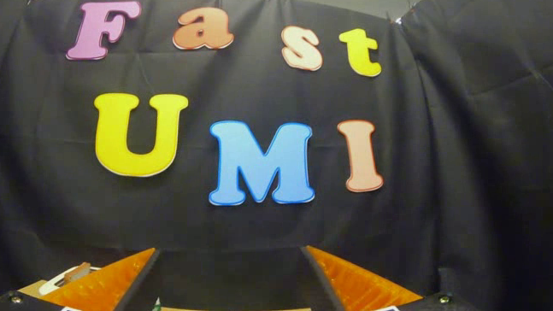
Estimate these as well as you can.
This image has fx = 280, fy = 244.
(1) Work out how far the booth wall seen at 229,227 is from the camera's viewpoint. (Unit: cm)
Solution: The image puts the booth wall seen at 229,227 at a depth of 85.2 centimeters.
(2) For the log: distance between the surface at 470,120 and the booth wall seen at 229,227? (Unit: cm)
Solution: Taking depth into account, the surface at 470,120 and the booth wall seen at 229,227 are 97.6 centimeters apart.
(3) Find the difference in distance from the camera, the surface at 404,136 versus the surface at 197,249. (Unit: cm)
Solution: The camera's distance to the surface at 404,136 is greater than its distance to the surface at 197,249 by 26.3 centimeters.
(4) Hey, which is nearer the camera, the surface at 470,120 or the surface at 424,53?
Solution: In the depth comparison of the surface at 470,120 and the surface at 424,53, the closer one is the surface at 470,120.
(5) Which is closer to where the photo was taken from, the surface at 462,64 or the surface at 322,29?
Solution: Comparing how far the surface at 462,64 and the surface at 322,29 are from the camera, the nearer is the surface at 462,64.
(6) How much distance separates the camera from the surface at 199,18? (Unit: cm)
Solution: From where the picture was taken, the surface at 199,18 is about 100.2 centimeters away.
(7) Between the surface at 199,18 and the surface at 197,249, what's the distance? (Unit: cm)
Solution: The Euclidean distance from the surface at 199,18 to the surface at 197,249 measures 102.0 centimeters.
